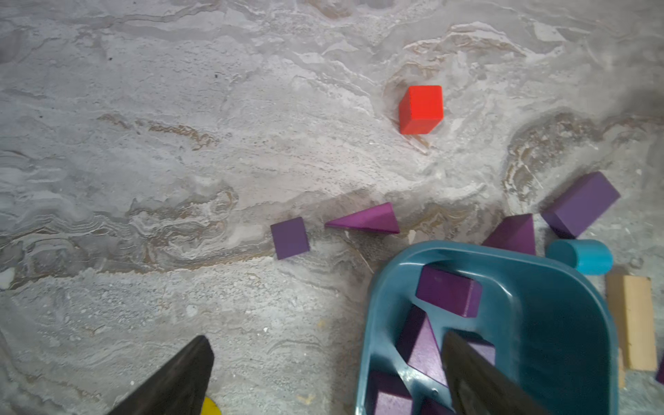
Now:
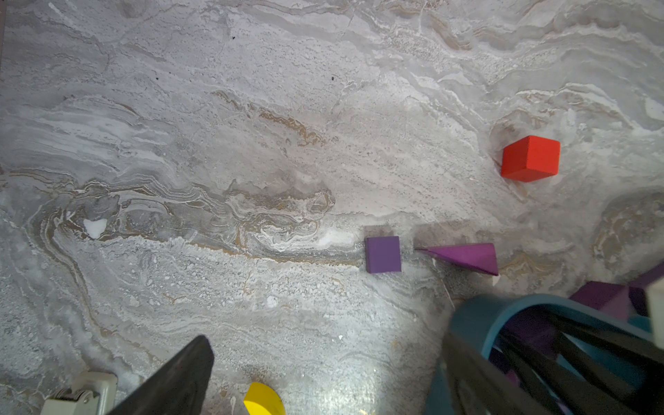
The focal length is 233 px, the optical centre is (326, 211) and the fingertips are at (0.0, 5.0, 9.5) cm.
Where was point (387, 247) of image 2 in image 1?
[291, 230]
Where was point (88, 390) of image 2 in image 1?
out of view
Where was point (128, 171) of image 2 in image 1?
[27, 215]
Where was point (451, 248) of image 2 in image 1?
[349, 216]
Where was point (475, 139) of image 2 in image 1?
[369, 103]
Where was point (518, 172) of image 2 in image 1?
[409, 125]
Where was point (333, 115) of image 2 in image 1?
[222, 112]
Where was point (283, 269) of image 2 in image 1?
[197, 276]
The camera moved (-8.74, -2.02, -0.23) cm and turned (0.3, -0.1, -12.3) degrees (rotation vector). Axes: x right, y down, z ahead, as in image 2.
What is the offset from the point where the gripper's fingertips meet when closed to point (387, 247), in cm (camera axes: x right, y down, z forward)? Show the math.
Same point in image 1: (291, 230)
Lens distortion: small
With the camera's turn undone = (291, 230) rotated by (-0.3, 0.1, 12.3) degrees = (288, 223)
Parallax in x = 288 - 387 = -99 px
Pixels from centre = 288 - 326 = -38 px
Depth = (focal length * move right - pixels from centre * move ahead) / parallax = (233 * (-8.74) - (-38) * (-0.23)) / (-99) = (-2036.42 - 8.74) / (-99) = -2045.16 / (-99) = 20.7 cm
Right of the camera: about 5.4 cm
Down from the camera: about 3.0 cm
From the fingertips = (right, down, depth) - fingertips = (5.4, 3.0, 20.7) - (0.0, 5.0, 9.5) = (5.4, -2.0, 11.2) cm
Would the fingertips close on that exact spot? no
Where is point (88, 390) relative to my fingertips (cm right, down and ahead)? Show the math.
Same point in image 1: out of view, so can't triangulate
Estimated depth: about 18.5 cm
Right of the camera: about -19.0 cm
Down from the camera: about 13.4 cm
From the fingertips = (right, down, depth) - fingertips = (-19.0, 13.4, 18.5) - (0.0, 5.0, 9.5) = (-19.0, 8.4, 9.0) cm
Would the fingertips close on that exact spot? no
